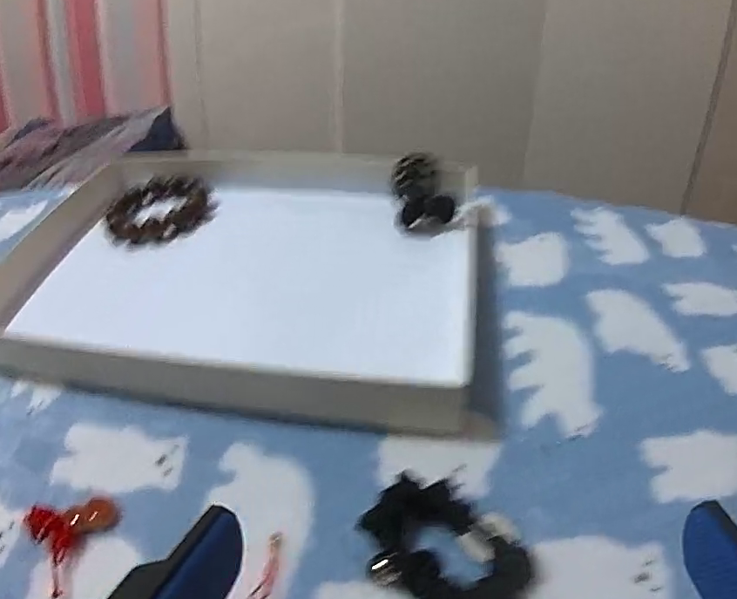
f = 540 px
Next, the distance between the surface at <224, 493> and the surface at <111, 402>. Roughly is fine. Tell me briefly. Around 93 millimetres, point to point.
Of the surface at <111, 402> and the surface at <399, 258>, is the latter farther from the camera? yes
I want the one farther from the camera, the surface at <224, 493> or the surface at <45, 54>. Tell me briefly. The surface at <45, 54>, by depth.
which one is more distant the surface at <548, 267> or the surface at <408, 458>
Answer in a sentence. The surface at <548, 267> is further away.
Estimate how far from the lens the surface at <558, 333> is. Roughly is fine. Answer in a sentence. It's roughly 299 millimetres from the lens.
